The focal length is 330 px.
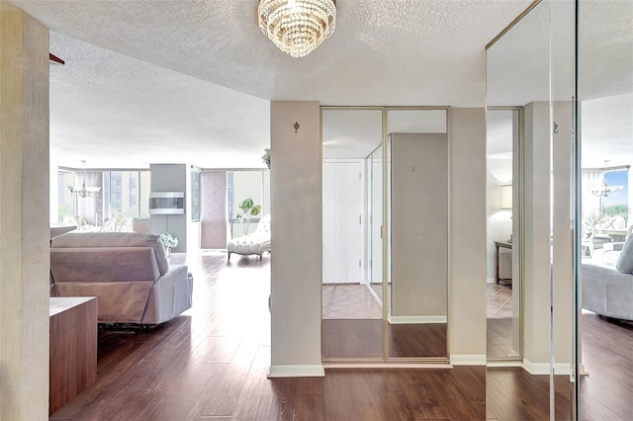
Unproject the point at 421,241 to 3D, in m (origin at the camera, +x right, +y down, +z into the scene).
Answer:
(1.11, 0.33, 3.43)

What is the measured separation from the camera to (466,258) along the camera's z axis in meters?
2.96

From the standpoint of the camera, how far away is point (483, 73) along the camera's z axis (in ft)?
7.32

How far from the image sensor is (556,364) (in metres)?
1.46

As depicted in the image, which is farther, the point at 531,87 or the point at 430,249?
the point at 430,249

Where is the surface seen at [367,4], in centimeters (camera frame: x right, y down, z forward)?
(23, -91, 145)

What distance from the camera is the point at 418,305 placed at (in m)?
3.55

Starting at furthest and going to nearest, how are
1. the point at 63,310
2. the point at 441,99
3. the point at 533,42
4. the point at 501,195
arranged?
1. the point at 441,99
2. the point at 63,310
3. the point at 501,195
4. the point at 533,42

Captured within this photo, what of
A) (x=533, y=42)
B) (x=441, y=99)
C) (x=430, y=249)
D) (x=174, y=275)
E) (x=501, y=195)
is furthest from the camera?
(x=174, y=275)

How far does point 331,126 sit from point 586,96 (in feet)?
6.51

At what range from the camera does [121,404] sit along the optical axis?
2.36 m

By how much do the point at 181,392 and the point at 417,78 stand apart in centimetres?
293

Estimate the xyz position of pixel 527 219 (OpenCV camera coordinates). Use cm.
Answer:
(110, 5, 171)

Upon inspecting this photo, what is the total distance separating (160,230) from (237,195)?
2.38 meters

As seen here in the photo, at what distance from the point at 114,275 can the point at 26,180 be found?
7.68 feet

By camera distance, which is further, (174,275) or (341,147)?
(174,275)

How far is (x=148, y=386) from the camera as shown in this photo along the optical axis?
8.51 feet

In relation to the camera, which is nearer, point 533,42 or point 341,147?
point 533,42

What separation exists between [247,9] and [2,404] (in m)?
2.16

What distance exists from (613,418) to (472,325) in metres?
1.83

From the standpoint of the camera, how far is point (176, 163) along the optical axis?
8977 millimetres

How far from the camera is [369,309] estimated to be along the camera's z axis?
10.6 feet

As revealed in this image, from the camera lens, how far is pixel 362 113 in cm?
303
